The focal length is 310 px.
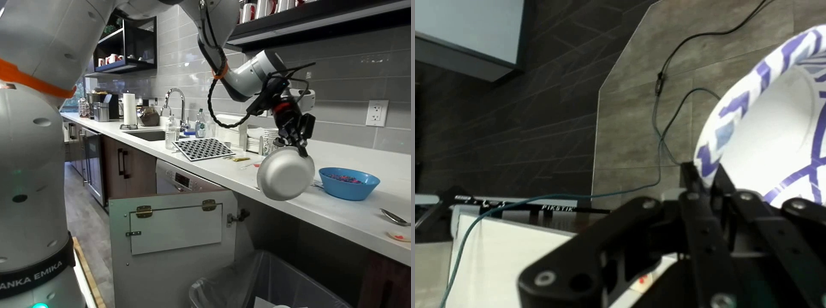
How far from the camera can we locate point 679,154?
4.919 ft

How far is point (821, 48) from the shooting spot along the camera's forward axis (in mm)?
130

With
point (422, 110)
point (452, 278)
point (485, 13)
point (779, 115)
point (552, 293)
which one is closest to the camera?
point (552, 293)

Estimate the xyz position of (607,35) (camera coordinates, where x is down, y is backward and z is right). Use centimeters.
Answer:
(-78.3, -209.8, -8.4)

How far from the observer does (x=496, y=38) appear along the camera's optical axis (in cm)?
296.9

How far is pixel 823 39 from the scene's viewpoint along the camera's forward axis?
0.127m

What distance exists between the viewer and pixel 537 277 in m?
0.085

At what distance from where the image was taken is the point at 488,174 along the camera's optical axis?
336.8 cm

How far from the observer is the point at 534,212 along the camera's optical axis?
3.971 ft

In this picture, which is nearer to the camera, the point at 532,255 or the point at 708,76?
the point at 532,255

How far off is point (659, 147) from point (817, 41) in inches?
58.51

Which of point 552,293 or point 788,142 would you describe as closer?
point 552,293

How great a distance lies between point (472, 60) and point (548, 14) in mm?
809

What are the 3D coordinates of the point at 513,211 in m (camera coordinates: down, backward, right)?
(0.205, -1.149, -0.380)

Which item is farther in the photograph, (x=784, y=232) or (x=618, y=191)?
(x=618, y=191)

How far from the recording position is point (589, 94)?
2169 millimetres

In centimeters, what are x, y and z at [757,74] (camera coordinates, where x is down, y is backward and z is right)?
(-3.2, -12.4, 5.6)

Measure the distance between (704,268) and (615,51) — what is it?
2.061 meters

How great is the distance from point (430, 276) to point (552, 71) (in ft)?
6.450

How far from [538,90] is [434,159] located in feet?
10.634

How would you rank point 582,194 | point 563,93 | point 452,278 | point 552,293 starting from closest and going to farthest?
point 552,293 < point 452,278 < point 582,194 < point 563,93

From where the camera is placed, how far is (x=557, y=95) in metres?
2.496

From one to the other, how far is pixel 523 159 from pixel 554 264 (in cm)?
283.0
